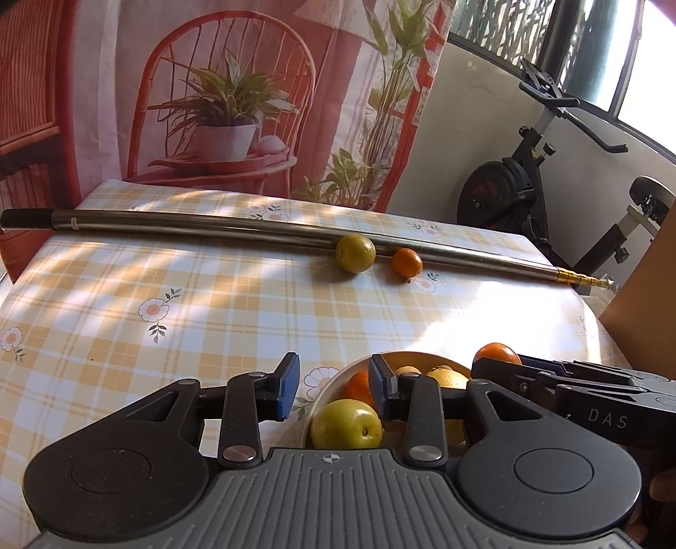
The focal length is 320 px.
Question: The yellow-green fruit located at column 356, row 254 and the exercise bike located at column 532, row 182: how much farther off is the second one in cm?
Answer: approximately 67.5 cm

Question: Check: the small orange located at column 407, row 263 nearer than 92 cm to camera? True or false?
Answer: true

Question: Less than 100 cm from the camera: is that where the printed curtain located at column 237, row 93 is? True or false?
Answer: true

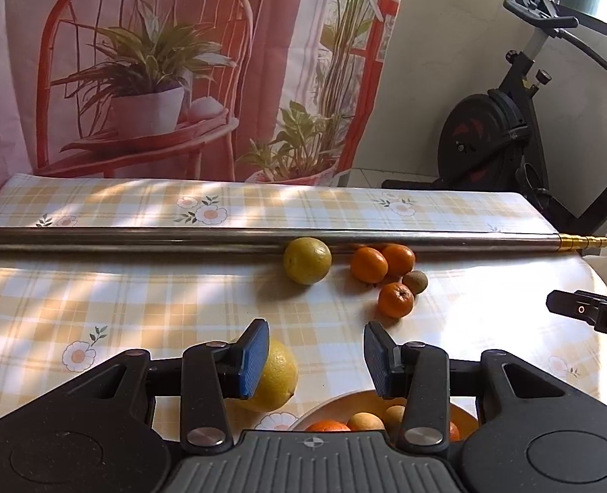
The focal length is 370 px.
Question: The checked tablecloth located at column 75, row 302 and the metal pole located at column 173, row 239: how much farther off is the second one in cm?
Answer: approximately 6.0 cm

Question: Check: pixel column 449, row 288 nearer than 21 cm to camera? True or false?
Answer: false

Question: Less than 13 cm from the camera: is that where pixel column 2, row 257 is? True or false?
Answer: false

